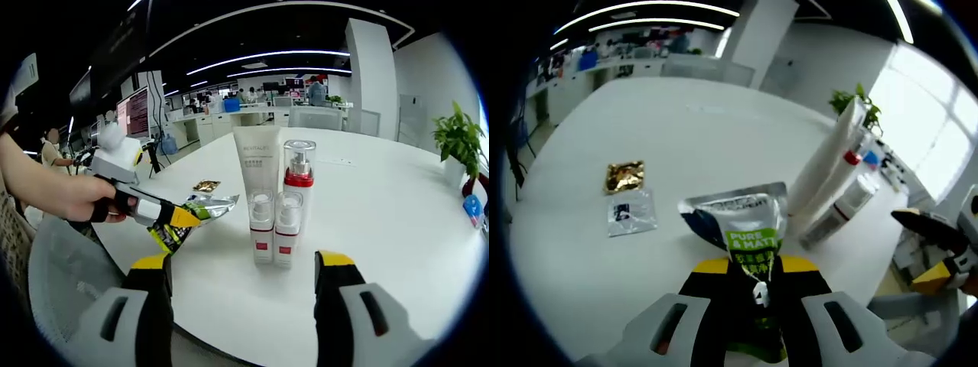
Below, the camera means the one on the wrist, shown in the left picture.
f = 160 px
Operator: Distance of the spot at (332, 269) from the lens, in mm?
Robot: Approximately 74 mm.
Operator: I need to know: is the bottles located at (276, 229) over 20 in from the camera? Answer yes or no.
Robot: no
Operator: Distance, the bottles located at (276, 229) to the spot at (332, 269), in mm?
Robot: Close to 99 mm.
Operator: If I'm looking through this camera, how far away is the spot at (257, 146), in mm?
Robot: Roughly 192 mm from the viewpoint.
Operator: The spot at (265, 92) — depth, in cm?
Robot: Looks like 447.7 cm.
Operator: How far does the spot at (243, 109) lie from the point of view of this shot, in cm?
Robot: The spot at (243, 109) sits about 279.2 cm away.
